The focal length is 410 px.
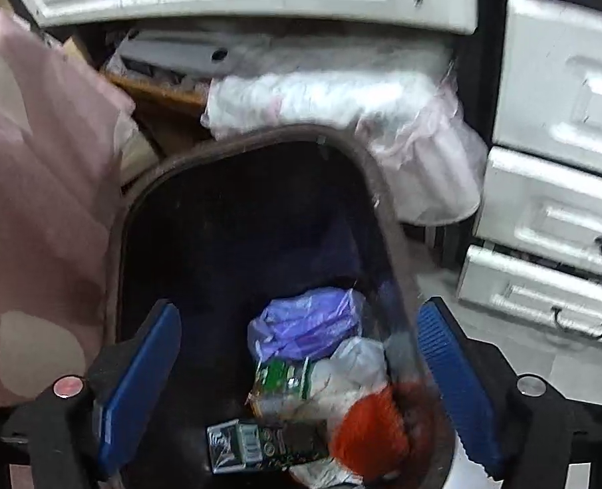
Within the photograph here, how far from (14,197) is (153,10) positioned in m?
0.35

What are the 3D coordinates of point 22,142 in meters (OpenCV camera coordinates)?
(-0.171, -0.058, 0.203)

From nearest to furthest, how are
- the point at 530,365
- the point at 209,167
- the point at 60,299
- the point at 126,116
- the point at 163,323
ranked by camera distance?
the point at 163,323, the point at 60,299, the point at 209,167, the point at 126,116, the point at 530,365

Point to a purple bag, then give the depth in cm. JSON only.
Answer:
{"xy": [306, 317], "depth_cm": 50.2}

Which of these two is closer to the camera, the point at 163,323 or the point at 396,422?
the point at 163,323

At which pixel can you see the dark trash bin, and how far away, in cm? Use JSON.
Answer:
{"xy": [247, 170], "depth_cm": 34.0}

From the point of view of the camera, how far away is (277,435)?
1.133ft

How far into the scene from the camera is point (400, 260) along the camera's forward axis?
241 millimetres

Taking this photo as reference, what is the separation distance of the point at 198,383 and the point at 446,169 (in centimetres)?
33.3

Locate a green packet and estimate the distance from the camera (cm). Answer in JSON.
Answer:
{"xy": [267, 444], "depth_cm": 33.1}

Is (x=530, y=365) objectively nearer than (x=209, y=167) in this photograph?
No

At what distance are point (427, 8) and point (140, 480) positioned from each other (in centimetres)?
41.1

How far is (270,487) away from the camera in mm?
389

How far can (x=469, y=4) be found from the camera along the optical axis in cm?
26.0

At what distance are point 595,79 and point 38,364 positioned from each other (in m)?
0.45

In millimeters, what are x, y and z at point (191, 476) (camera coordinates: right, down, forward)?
(-89, 194, 291)

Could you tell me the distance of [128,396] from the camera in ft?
0.26

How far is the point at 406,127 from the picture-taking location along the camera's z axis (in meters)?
0.39

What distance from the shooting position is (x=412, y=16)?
29.6 centimetres

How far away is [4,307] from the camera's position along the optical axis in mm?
179
